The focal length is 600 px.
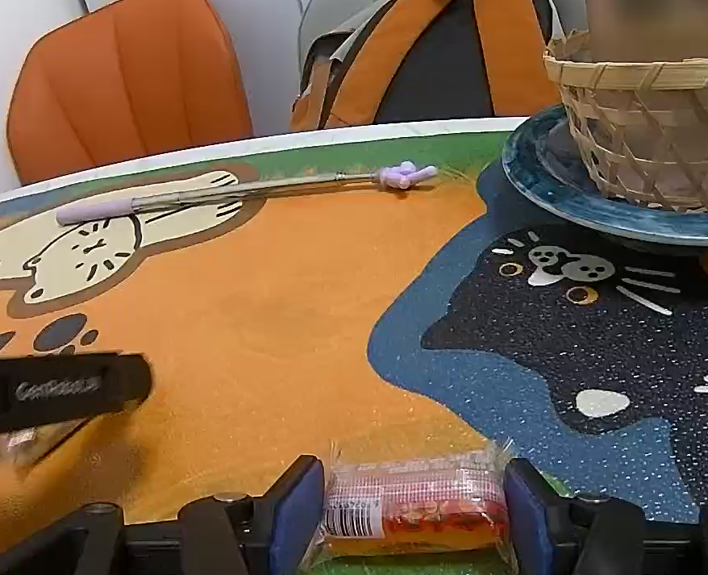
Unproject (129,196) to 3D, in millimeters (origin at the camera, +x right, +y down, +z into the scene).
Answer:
(-176, -72, 446)

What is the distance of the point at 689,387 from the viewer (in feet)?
0.553

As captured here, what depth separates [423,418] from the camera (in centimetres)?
19.0

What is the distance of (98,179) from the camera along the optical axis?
1.696 feet

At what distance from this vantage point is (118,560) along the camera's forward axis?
78mm

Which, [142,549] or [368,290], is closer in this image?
[142,549]

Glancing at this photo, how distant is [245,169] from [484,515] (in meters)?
0.339

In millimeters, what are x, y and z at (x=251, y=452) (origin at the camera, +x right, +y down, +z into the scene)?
(-35, 55, 197)

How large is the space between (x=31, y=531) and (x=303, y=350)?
13.0cm

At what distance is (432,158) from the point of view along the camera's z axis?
0.350 metres

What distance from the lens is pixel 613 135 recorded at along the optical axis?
211mm

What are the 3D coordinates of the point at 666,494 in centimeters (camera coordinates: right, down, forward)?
(8.5, 5.6, 14.2)

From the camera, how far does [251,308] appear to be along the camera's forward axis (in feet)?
0.882

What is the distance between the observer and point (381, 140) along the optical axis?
39.2 cm

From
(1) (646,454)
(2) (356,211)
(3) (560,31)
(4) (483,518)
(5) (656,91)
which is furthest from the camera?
(3) (560,31)

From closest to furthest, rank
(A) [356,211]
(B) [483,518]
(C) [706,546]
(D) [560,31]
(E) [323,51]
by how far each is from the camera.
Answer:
(C) [706,546] < (B) [483,518] < (A) [356,211] < (D) [560,31] < (E) [323,51]

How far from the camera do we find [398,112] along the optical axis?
0.616 metres

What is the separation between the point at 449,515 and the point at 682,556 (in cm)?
5.4

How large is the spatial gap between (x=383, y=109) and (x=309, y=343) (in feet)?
1.460

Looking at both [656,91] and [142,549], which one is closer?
[142,549]

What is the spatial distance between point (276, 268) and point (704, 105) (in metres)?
0.203

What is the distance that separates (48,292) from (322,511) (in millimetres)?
294
